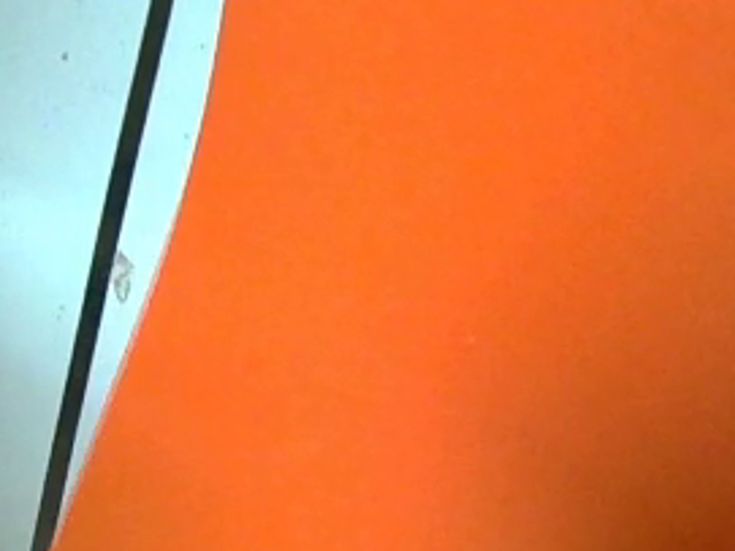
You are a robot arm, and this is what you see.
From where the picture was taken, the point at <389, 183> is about 10.9 cm away.
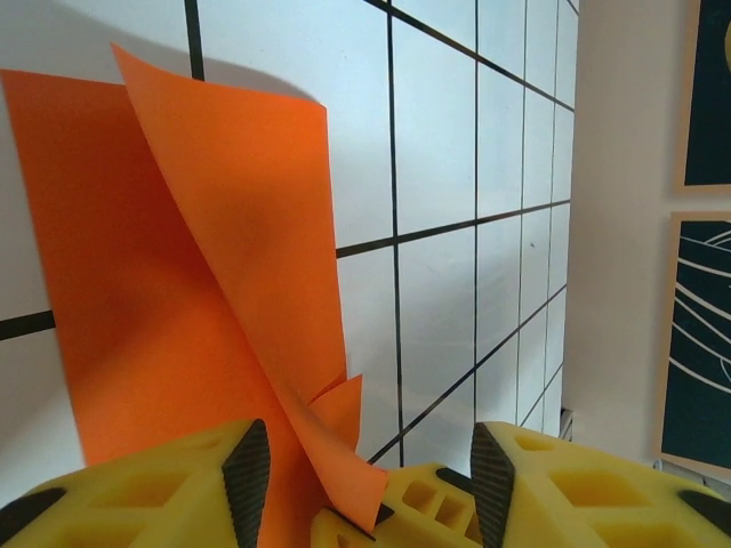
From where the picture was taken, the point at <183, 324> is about 12.4 cm away.
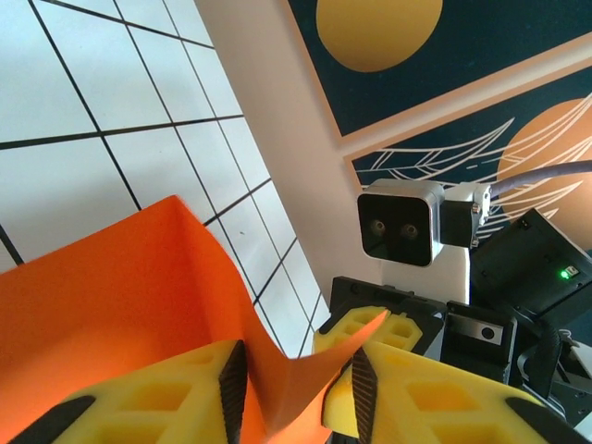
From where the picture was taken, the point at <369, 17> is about 54.2 cm away.
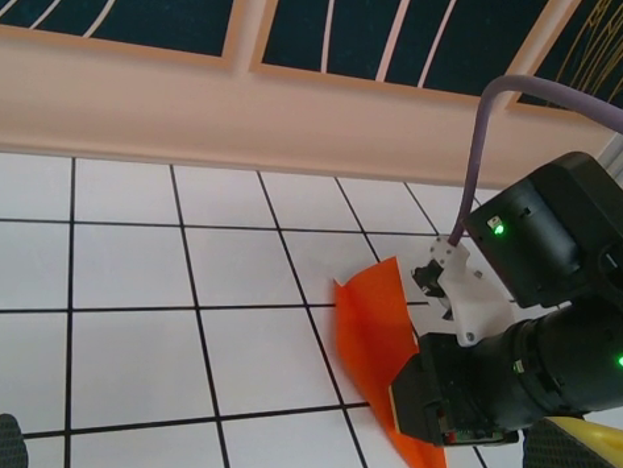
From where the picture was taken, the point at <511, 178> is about 80.1 cm away.
